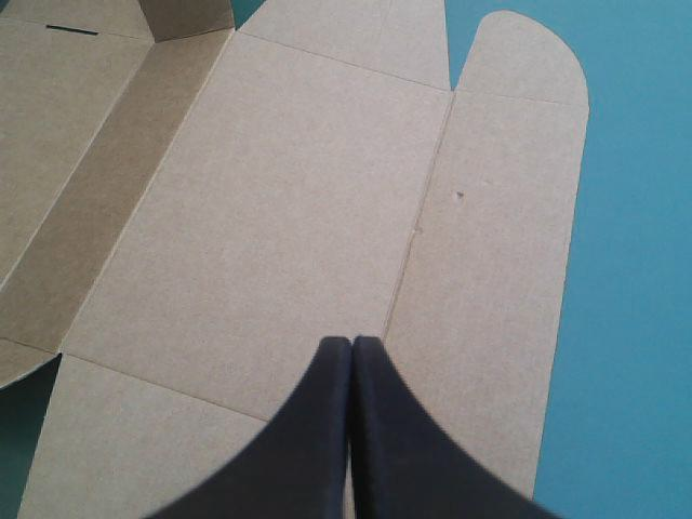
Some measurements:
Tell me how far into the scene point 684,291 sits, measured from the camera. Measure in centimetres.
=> Around 30.7 cm.
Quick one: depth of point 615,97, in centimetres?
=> 37.3 cm.
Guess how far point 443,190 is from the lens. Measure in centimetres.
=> Point 443,190 sits about 33.3 cm away.
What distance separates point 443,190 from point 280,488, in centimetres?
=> Around 28.2 cm.
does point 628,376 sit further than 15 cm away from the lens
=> Yes.
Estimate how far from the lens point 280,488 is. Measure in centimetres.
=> Roughly 6.5 cm.
